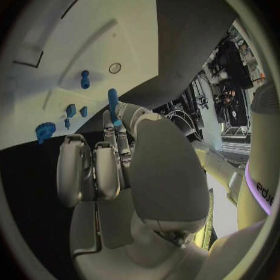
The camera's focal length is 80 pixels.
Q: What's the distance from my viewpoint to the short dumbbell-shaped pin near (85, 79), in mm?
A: 88 millimetres
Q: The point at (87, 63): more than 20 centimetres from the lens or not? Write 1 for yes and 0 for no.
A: 0
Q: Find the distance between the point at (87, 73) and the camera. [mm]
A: 90 millimetres
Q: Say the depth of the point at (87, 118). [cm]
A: 24.7 centimetres
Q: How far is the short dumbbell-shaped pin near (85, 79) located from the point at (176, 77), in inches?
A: 11.4 inches
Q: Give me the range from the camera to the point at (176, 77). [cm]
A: 25.0 centimetres
